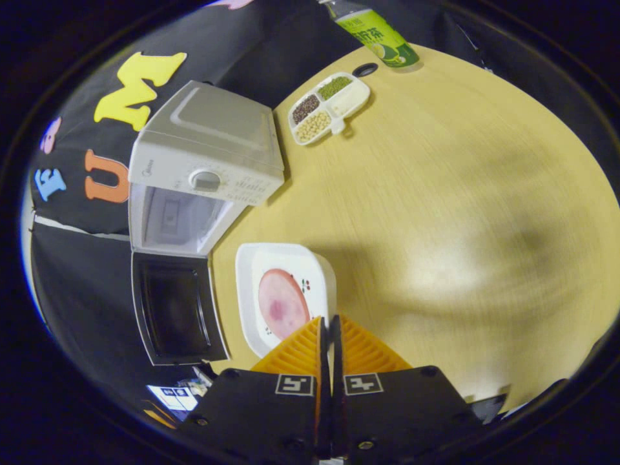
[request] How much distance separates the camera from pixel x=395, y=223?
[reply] Around 18.8 centimetres.
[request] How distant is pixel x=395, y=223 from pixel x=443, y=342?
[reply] 13.8 centimetres
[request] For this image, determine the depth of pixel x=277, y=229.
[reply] Roughly 32.6 centimetres.
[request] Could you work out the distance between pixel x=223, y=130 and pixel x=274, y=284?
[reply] My estimate is 26.0 centimetres.
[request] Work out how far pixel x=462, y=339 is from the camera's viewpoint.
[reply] Around 11.7 centimetres.
